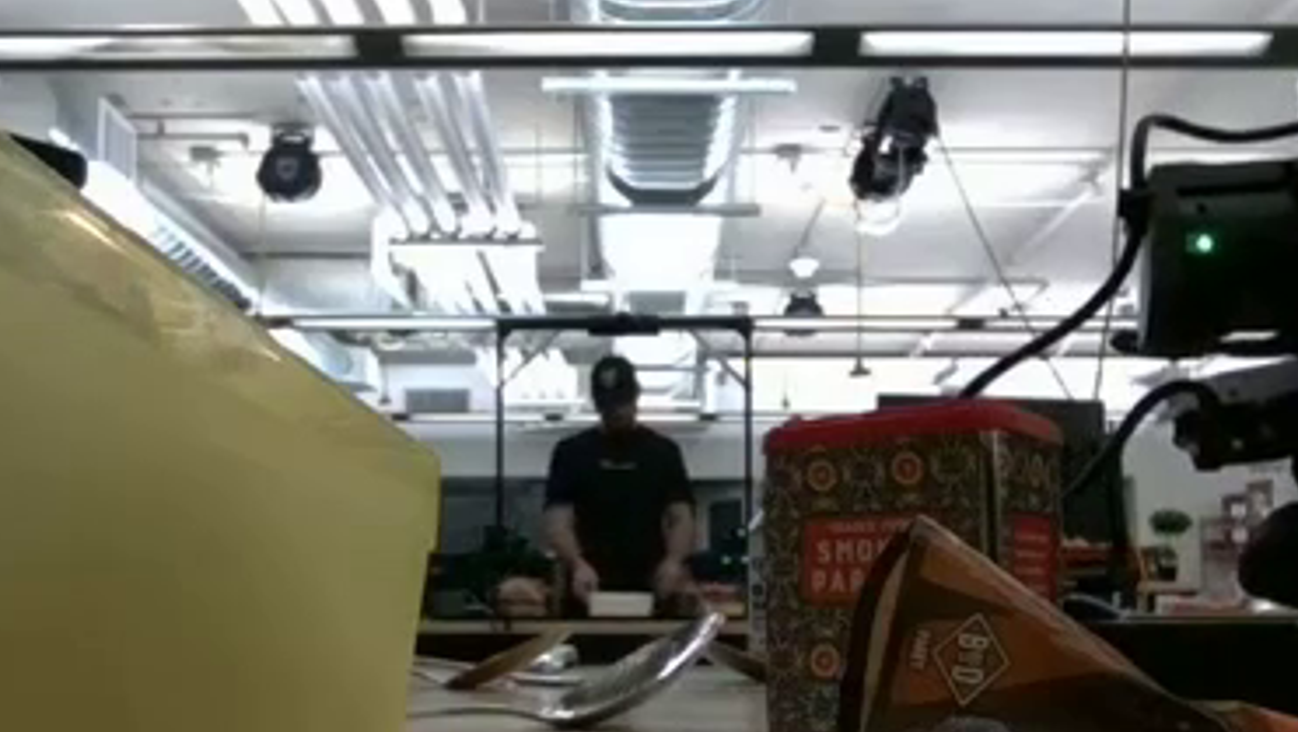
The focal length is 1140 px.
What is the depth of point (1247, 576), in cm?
44.0
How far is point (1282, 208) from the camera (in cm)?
42.8
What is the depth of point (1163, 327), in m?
0.455
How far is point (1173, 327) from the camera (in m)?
0.454
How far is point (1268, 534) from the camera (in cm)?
43.3
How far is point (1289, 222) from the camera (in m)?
0.425
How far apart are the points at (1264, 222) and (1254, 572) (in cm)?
13.2
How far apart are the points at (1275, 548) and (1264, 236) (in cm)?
11.7
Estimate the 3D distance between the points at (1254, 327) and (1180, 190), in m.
0.062
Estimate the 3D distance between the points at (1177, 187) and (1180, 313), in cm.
5.3
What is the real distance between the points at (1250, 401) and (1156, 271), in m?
0.085
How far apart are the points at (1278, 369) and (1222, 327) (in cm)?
7.7
